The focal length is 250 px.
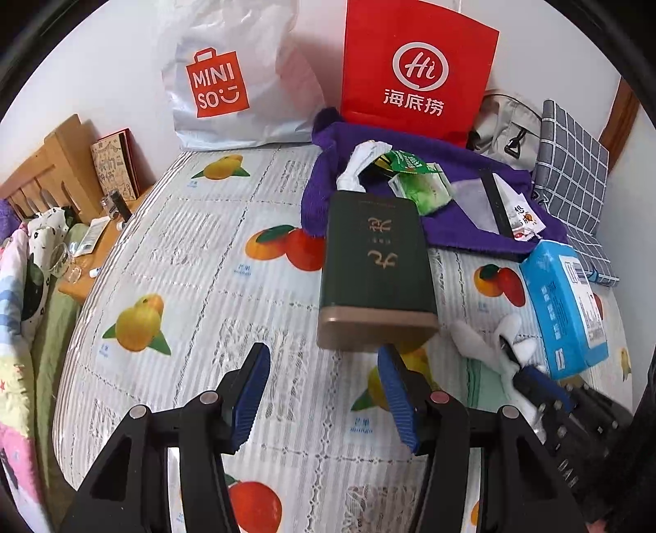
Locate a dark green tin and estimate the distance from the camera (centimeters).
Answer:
[375,267], 16.6 centimeters

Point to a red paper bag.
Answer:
(414, 70)

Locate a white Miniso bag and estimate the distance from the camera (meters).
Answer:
(230,82), 0.223 meters

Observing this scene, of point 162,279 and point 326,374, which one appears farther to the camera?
point 162,279

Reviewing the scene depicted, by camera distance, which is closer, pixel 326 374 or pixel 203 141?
pixel 326 374

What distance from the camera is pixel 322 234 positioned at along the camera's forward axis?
0.25m

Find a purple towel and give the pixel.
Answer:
(459, 222)

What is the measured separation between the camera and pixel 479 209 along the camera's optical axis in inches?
11.47

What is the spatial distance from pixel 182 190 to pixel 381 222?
0.28m

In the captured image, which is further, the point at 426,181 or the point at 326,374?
the point at 426,181

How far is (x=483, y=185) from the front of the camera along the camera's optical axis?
29.7 centimetres

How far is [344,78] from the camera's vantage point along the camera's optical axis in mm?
287

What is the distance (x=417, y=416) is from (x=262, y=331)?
157 millimetres

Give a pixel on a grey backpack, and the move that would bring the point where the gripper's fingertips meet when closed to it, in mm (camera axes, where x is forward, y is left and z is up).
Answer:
[504, 127], offset (168, -326, 318)

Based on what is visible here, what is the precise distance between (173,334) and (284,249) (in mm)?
136

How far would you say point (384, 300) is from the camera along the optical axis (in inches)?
6.07

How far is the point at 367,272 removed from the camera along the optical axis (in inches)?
6.47

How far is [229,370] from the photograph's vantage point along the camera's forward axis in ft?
0.60

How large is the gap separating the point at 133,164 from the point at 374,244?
72.9cm

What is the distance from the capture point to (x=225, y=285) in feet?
0.73

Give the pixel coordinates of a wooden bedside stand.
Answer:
(106,247)

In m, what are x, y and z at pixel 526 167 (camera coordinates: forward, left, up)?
(0.312, -0.372, 0.215)

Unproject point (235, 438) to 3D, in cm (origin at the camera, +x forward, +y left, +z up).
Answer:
(6.5, 2.8, -4.8)
